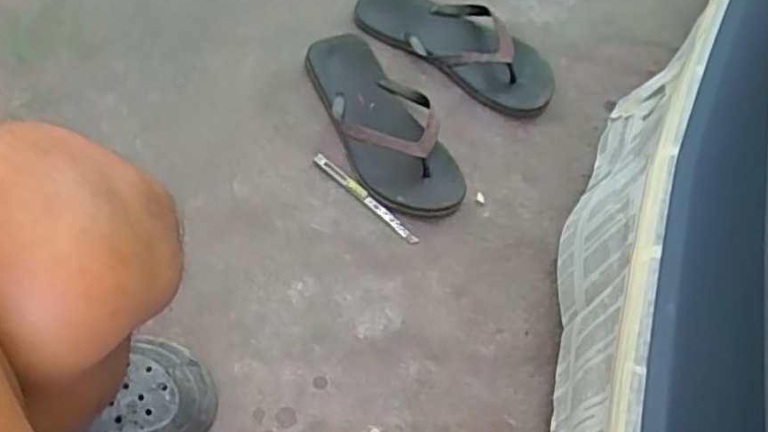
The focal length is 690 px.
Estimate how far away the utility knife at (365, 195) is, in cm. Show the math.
Opposite edges: (314, 155), (418, 242)
Actual size parallel to the image plane ≈ 14.6 cm
Size in pixels = √((418 - 314)² + (242 - 155)²) = 136 px
Distance = focal length · actual size / size in pixels = 690 · 14.6 / 136 = 74.1 cm
